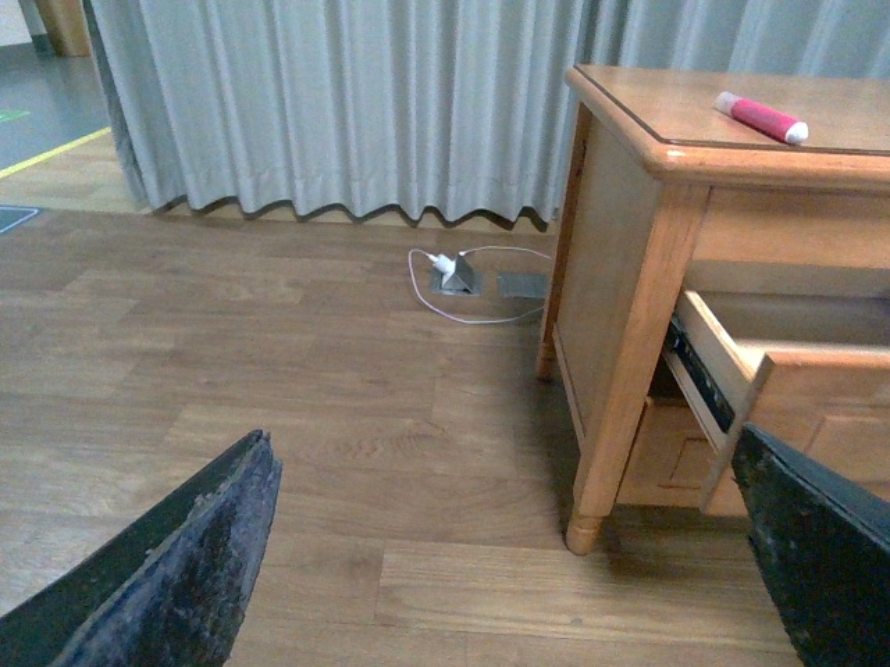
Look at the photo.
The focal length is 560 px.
With 8.9 inches more along my pointing direction, would I still be short of the pink marker at (780, 125)? Return a boolean.
True
To point the jaws dead-on at the pink marker at (780, 125), how much should they move horizontally and vertically in the tool frame? Report lengths in inches. Use a full sentence.
The end effector points straight at the pink marker at (780, 125) after shifting 9.3 inches to the right and 0.2 inches up.
Left or right of the gripper: the drawer at (796, 364)? Use a full sentence.
Relative to my fingers, the drawer at (796, 364) is on my right.
